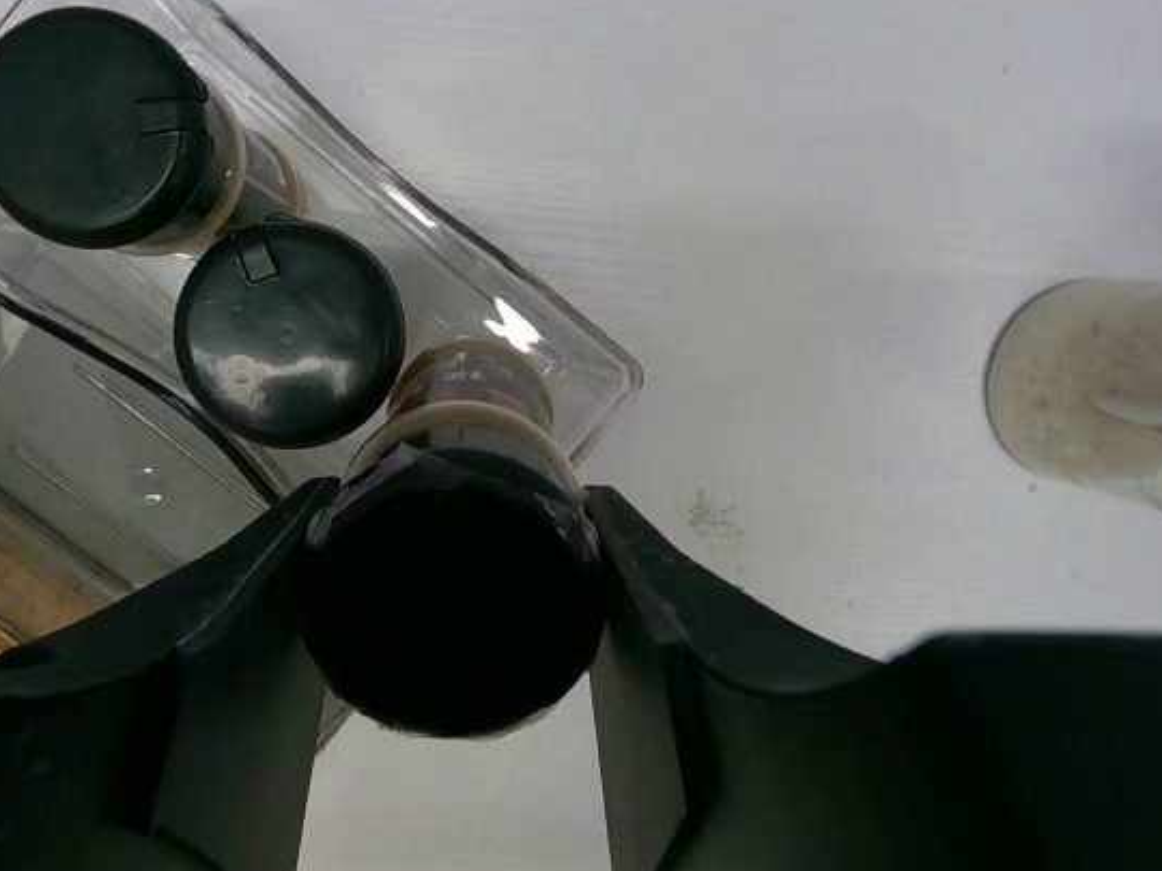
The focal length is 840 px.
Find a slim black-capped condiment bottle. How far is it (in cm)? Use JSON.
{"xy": [446, 570], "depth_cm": 11.1}
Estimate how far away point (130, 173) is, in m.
0.139
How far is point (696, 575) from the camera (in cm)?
9.8
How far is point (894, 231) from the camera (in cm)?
25.9
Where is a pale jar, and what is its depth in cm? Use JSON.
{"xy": [1096, 390], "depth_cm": 24.9}
